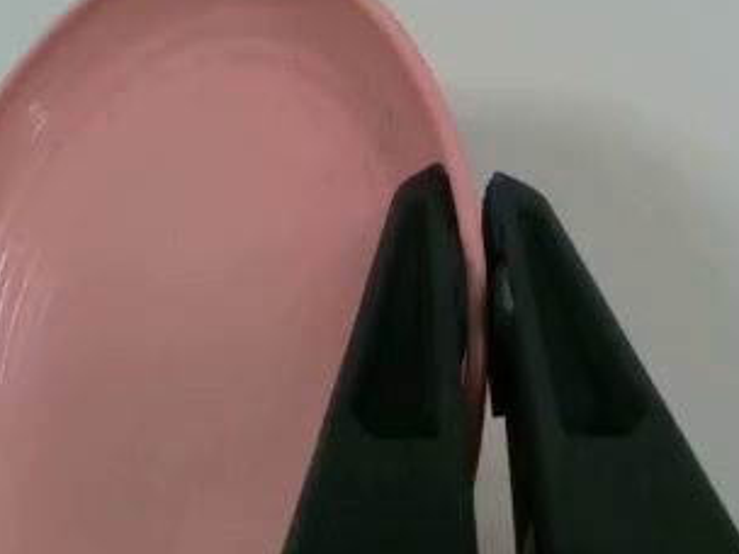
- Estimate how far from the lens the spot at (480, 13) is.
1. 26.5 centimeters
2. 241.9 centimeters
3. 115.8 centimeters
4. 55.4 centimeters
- 1.
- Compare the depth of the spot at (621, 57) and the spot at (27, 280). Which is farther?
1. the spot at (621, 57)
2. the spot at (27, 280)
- 1.
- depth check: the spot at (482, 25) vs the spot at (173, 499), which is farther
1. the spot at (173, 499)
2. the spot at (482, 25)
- 2.
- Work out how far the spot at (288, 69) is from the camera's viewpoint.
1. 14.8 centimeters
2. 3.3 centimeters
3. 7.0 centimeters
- 1.
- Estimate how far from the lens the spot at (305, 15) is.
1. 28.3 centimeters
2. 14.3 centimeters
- 2.
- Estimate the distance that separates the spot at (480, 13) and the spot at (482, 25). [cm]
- 0.6 centimeters.
